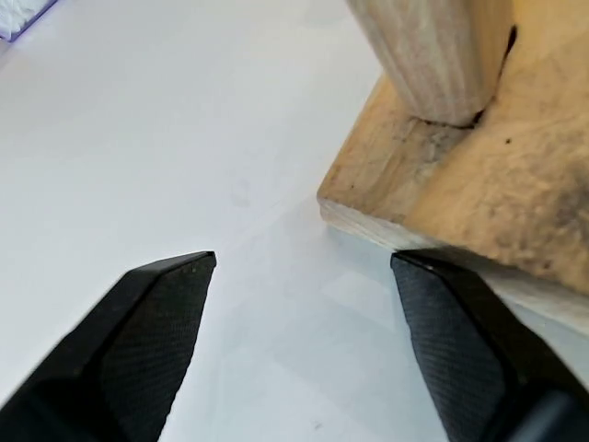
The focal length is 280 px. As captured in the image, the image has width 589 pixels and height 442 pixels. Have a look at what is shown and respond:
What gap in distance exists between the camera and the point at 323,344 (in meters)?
0.102

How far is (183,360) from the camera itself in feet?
0.255

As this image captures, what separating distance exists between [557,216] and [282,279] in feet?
0.286

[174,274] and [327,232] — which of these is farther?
[327,232]

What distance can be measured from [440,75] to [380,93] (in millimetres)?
33

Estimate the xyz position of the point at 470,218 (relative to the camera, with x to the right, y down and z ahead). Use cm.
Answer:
(4.4, -0.6, 7.2)

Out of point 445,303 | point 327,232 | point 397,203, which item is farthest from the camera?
point 327,232

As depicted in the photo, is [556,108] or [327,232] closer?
[556,108]

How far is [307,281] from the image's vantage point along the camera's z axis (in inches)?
4.44

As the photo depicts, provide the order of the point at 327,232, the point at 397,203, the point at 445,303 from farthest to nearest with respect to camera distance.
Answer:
the point at 327,232 > the point at 397,203 > the point at 445,303

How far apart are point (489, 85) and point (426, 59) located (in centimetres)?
2.3

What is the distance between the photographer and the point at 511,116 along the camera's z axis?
0.075m

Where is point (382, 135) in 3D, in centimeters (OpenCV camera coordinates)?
(2.7, -3.5, 9.2)

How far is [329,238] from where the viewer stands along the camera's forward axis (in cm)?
11.7

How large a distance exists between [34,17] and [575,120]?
0.509 meters

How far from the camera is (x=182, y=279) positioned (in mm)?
78

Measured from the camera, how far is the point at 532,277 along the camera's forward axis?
0.066 meters

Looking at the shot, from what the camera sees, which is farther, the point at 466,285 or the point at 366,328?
the point at 366,328

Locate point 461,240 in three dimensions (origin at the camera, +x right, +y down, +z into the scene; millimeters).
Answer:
(42, 0, 73)

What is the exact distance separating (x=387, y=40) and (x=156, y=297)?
0.260ft

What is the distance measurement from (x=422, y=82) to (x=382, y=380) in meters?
0.089

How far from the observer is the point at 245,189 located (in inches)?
5.23

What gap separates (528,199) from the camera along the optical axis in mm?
66
